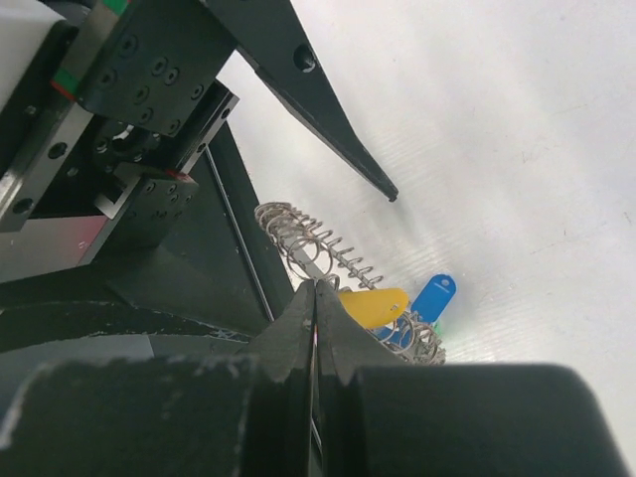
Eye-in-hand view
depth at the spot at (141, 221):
6.4 in
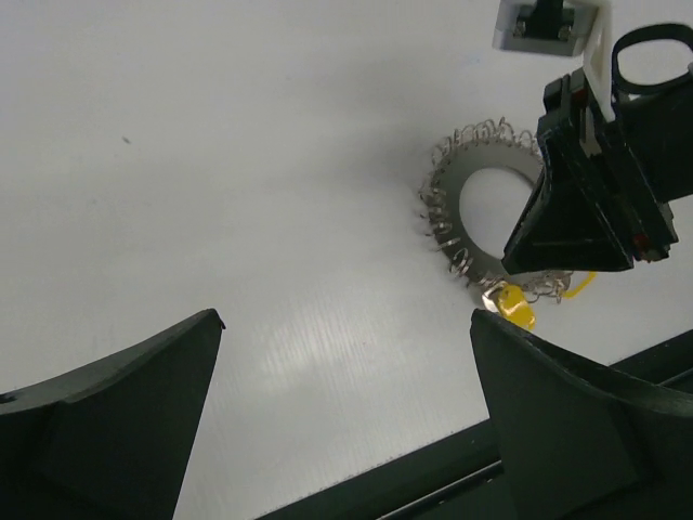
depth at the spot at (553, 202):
8.9 in
